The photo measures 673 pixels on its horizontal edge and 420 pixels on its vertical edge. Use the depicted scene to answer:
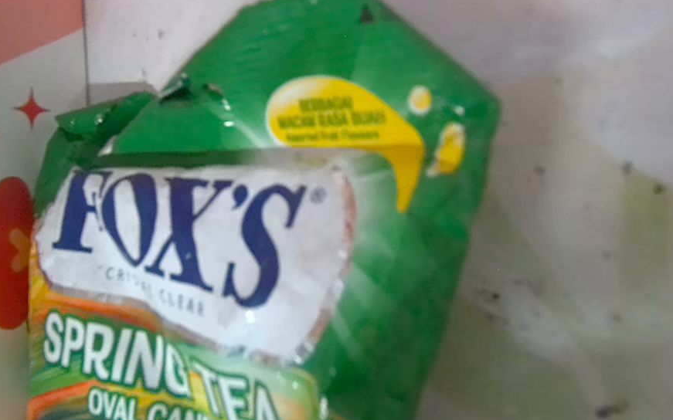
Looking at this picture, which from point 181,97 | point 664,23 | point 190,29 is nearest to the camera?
point 664,23

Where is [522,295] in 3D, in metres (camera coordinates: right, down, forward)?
(0.031, 0.013, 0.090)

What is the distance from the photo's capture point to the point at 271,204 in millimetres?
85

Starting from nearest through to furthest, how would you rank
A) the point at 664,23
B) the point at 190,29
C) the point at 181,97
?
the point at 664,23 → the point at 181,97 → the point at 190,29

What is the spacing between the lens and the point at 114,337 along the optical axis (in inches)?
4.09

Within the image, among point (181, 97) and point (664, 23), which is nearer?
point (664, 23)

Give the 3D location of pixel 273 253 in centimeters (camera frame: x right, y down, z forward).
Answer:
(-1.0, 0.7, 8.4)

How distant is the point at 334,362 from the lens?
7.8 centimetres

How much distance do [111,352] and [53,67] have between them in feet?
0.287

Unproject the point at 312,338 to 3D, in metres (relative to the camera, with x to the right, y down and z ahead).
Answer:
(-0.004, 0.018, 0.079)

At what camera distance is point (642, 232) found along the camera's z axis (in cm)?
7.9

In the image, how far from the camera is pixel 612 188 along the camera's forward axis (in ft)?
0.264

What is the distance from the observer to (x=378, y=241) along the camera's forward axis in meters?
0.079

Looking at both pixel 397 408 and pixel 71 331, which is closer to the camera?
pixel 397 408

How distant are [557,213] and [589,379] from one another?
0.98 inches

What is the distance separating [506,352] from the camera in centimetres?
9.2

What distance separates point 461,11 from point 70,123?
108mm

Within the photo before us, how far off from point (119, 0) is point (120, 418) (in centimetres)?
10.8

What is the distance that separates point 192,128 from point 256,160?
1.9cm

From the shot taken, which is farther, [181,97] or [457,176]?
[181,97]

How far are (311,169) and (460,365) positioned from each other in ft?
0.145

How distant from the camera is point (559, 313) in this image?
0.087 meters

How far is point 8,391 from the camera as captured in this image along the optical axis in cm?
14.2
